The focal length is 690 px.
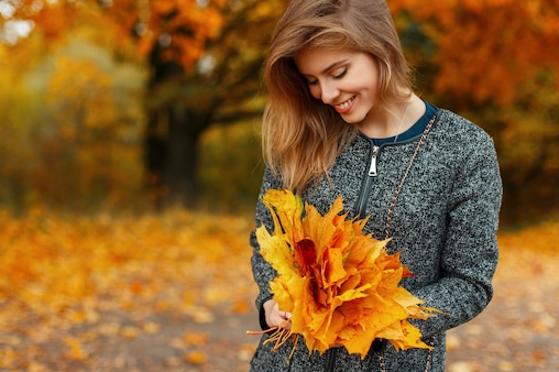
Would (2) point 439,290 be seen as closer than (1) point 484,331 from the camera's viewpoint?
Yes

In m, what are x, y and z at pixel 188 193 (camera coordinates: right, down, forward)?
(-1.67, 0.13, 12.71)

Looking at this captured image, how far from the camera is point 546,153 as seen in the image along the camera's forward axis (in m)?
14.0

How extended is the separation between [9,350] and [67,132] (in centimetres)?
1185

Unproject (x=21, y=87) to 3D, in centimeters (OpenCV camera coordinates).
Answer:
(-692, -264, 1846)

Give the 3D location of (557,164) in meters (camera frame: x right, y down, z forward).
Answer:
(5.57, -0.43, 13.77)

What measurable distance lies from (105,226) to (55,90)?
5157mm

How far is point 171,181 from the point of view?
12740 millimetres

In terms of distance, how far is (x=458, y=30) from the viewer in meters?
10.5

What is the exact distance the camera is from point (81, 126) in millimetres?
16583

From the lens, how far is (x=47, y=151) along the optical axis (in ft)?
54.1

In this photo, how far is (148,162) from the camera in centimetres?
1346

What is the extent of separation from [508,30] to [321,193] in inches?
349

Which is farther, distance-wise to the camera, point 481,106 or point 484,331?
point 481,106

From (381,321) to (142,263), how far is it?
6.99 metres

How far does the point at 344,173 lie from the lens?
210cm

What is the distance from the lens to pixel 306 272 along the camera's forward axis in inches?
68.9

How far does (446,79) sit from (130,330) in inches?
286

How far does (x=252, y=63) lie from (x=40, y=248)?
536cm

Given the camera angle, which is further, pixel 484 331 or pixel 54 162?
pixel 54 162

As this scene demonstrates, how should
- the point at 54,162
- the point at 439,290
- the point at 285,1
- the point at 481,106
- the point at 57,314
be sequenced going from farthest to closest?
1. the point at 54,162
2. the point at 481,106
3. the point at 285,1
4. the point at 57,314
5. the point at 439,290

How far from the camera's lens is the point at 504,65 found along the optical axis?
34.4ft

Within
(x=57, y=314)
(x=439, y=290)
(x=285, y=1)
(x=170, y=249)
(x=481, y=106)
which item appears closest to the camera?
(x=439, y=290)
